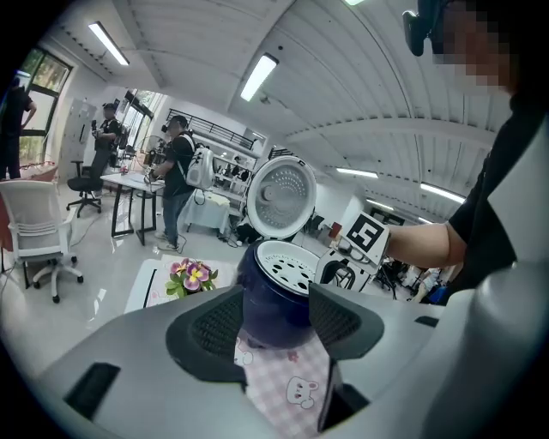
Determine the additional camera distance of point (x=308, y=131) over point (x=293, y=110). Answer in a sentence. Answer: Point (x=308, y=131) sits 0.58 m further back.
Where along the depth axis is point (x=190, y=243), counting from the camera? Tell me briefly. Answer: 1.72 m.
Distance of point (x=235, y=158) from the lens? Tell me briefly. Answer: Maybe 3.42 m.
Please compute the straight-line distance between point (x=207, y=282) and point (x=235, y=158). Answer in a sentence. Answer: It comes to 3.83 m.
For this image, is the camera closer to point (x=231, y=187) or not, when compared with point (x=207, y=282)? Answer: no
What's the 3D distance point (x=308, y=131) to point (x=278, y=318)? Answer in a sentence. Answer: They're about 3.67 m apart.
I'd like the distance from the camera to point (x=278, y=318). Tell me briefly. Answer: 0.21 m from the camera.
How far is point (x=231, y=187) located from point (x=190, y=243)? Tell me briefly. Answer: About 2.20 m.
